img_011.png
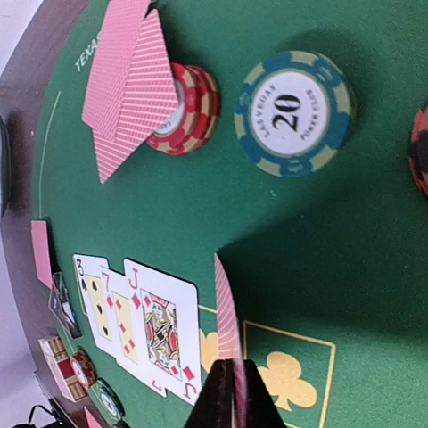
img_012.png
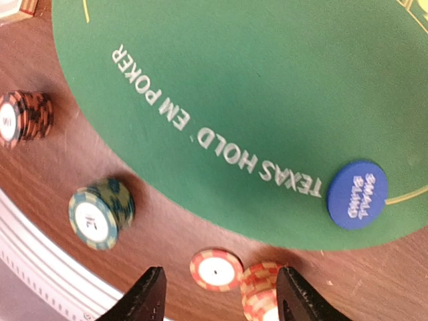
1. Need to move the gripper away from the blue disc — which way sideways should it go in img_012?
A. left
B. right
A. left
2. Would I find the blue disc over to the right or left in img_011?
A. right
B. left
A. right
